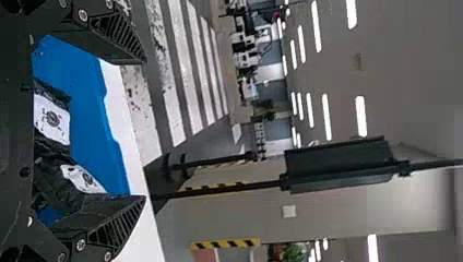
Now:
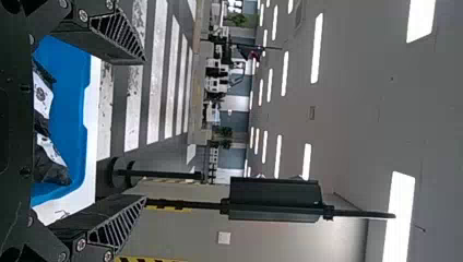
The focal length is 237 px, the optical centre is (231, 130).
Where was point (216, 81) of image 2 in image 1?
[245, 55]
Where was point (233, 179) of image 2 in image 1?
[286, 152]
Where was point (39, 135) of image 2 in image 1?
[64, 166]
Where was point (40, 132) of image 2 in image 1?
[65, 161]
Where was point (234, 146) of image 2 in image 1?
[278, 117]
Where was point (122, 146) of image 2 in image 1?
[171, 142]
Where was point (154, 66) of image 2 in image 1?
[181, 56]
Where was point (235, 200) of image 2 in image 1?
[294, 173]
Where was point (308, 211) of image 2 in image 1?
[379, 171]
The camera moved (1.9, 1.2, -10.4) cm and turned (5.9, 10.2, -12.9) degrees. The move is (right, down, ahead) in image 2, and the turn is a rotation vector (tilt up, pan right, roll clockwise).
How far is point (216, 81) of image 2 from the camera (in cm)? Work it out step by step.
In image 1: (245, 55)
Lens distortion: small
Corrected for the turn = (245, 55) rotated by (-5.9, -10.2, 12.9) degrees = (216, 81)
Shift in x = 216 - 216 = 0 px, too small to triangulate
Estimated depth ≈ 962.9 cm
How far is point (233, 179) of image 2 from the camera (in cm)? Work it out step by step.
In image 1: (286, 152)
Lens distortion: small
Corrected for the turn = (286, 152) rotated by (-5.9, -10.2, 12.9) degrees = (235, 183)
Shift in y = 183 - 179 = 4 px, too small to triangulate
Estimated depth ≈ 183.5 cm
